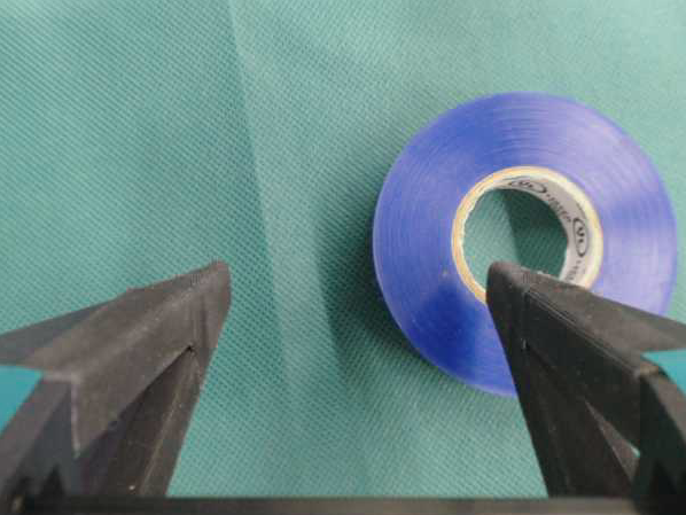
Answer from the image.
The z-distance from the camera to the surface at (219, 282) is 15.7 cm.
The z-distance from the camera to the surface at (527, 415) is 14.2 cm.
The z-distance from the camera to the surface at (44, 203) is 19.0 cm.
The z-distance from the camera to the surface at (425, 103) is 19.7 cm.
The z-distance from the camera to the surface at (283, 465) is 18.6 cm.
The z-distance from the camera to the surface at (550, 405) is 13.4 cm.
